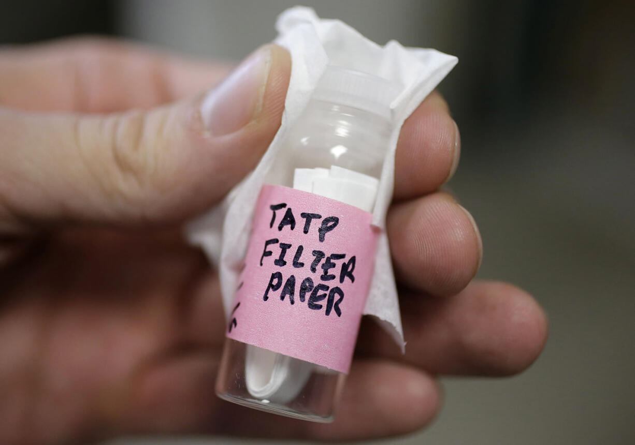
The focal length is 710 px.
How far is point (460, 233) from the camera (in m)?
0.102
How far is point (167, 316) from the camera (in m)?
0.144
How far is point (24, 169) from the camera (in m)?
0.110
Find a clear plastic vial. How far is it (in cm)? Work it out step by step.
Pixel: (307, 154)
Opposite edges: (272, 411), (356, 71)
Apparent size = √((356 - 272)² + (411 - 71)²) = 350 px
True size ≈ 4.8 cm
Distance from the camera = focal length × true size / apparent size = 710 × 4.8 / 350 = 9.7 cm
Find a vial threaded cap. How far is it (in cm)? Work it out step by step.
Pixel: (357, 90)
Opposite edges: (318, 81), (395, 97)
Apparent size = √((395 - 318)² + (97 - 81)²) = 79 px
True size ≈ 1.1 cm
Distance from the camera = focal length × true size / apparent size = 710 × 1.1 / 79 = 9.9 cm
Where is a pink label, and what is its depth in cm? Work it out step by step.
Pixel: (305, 277)
Opposite edges: (297, 358), (314, 194)
Apparent size = √((314 - 297)² + (358 - 194)²) = 165 px
True size ≈ 2.2 cm
Distance from the camera = focal length × true size / apparent size = 710 × 2.2 / 165 = 9.5 cm
